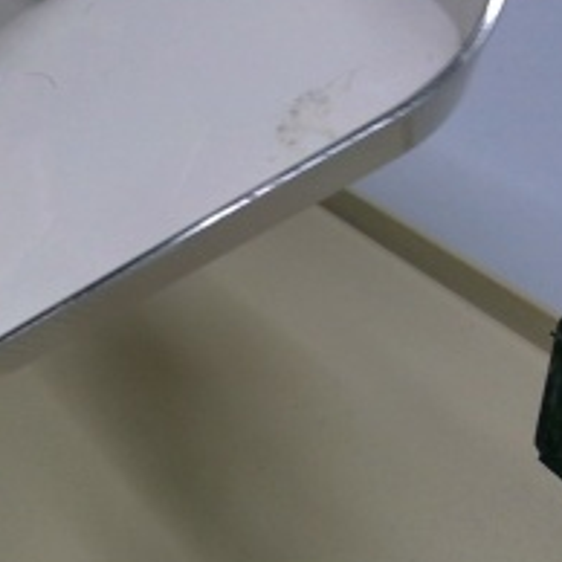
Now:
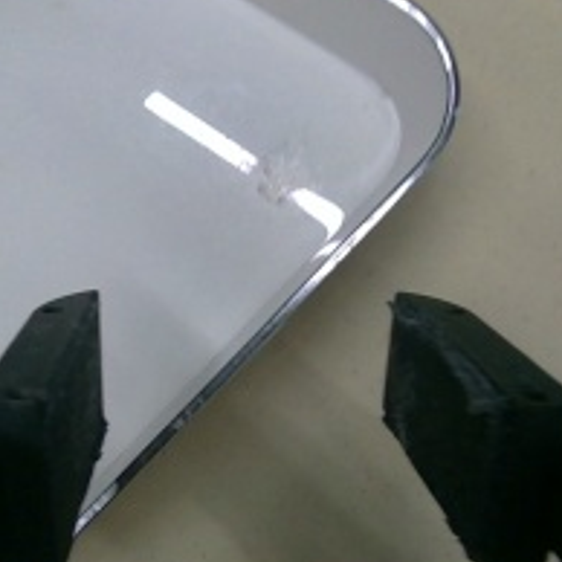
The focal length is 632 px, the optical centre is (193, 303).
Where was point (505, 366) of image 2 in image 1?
on the gripper
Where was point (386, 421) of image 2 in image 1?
on the gripper
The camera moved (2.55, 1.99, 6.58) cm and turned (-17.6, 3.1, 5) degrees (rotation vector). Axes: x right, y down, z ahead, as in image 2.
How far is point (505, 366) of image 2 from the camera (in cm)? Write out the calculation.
Match in image 1: it moves with the camera, so can't triangulate
Depth ≈ 7.5 cm
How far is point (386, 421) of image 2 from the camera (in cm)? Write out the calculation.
Match in image 1: it moves with the camera, so can't triangulate
Depth ≈ 11.5 cm
